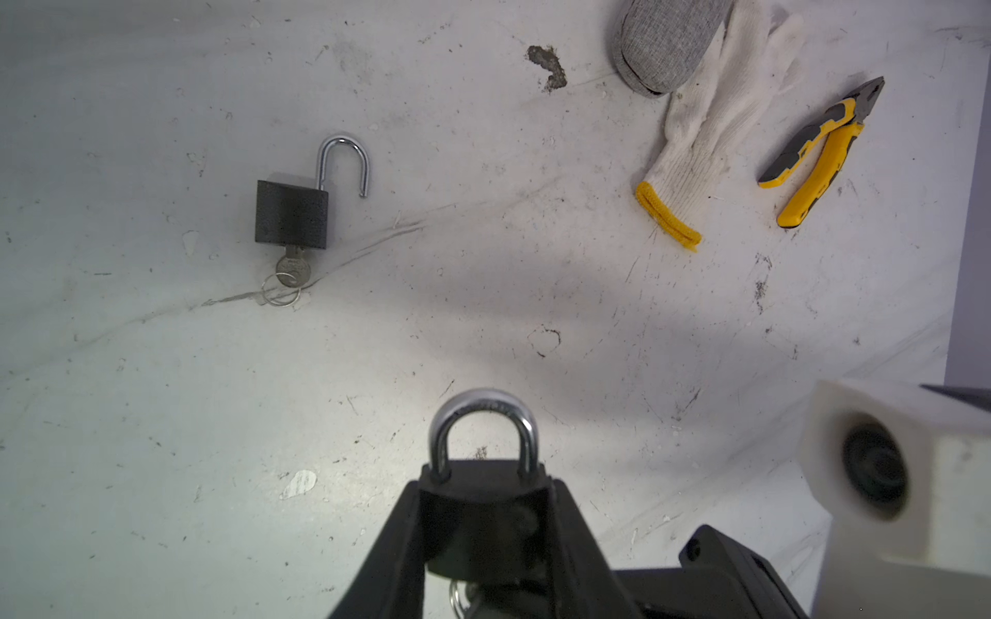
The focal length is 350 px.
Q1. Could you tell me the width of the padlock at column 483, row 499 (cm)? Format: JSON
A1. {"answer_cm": 3.2}

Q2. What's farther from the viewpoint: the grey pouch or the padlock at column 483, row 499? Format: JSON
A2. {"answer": "grey pouch"}

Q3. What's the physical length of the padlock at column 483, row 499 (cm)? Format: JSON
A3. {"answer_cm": 4.6}

